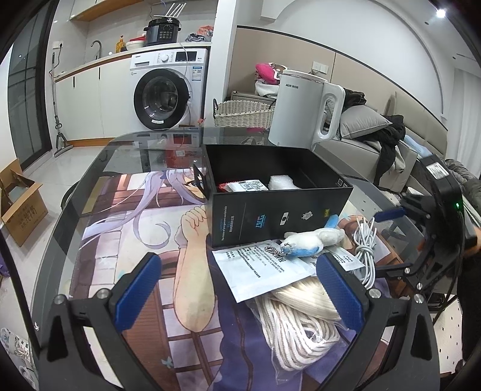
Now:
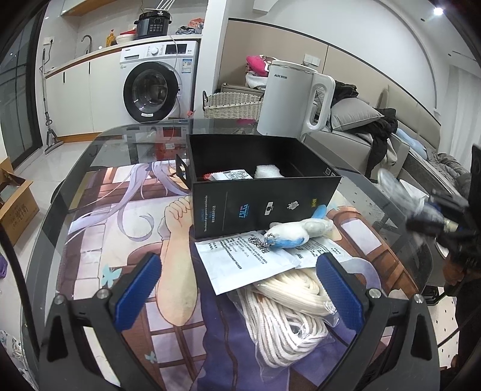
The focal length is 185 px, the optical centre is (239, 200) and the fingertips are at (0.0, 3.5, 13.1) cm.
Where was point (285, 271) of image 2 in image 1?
[301, 279]
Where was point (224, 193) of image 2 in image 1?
[243, 204]
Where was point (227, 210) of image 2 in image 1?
[244, 220]
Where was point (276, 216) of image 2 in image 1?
[291, 225]
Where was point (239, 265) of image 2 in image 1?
[258, 274]
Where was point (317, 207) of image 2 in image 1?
[330, 217]
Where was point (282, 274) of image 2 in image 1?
[299, 282]
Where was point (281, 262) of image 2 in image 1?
[297, 271]
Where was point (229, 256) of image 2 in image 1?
[247, 265]
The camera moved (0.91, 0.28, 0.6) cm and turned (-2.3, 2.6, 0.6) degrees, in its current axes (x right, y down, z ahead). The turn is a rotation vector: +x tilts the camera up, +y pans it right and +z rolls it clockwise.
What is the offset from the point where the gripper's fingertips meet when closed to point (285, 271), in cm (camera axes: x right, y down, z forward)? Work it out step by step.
Same point in image 1: (301, 279)
Lens distortion: too large to triangulate
Depth by eye ≈ 13.7 cm
Right of the camera ≈ 3.6 cm
Down from the camera ≈ 5.7 cm
From the fingertips = (right, down, depth) - fingertips = (3.6, 5.7, 13.7) - (0.0, 3.5, 13.1) = (3.6, 2.2, 0.6) cm
Would closing now pinch that exact spot? no
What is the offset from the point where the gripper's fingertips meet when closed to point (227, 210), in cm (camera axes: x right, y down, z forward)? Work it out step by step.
Same point in image 1: (244, 220)
Lens distortion: small
Without the rotation = (244, 220) rotated by (2.3, -2.6, -0.6) degrees = (236, 213)
Shift in x = 236 - 227 = 9 px, too small to triangulate
Depth by eye ≈ 18.1 cm
Right of the camera = (x - centre x) · depth / focal length = (227 - 239) · 18.1 / 185 = -1.2 cm
Down from the camera = (y - centre y) · depth / focal length = (210 - 200) · 18.1 / 185 = 1.0 cm
From the fingertips = (right, down, depth) - fingertips = (-1.2, 1.0, 18.1) - (0.0, 3.5, 13.1) = (-1.2, -2.5, 5.0) cm
Would closing now pinch that exact spot? no
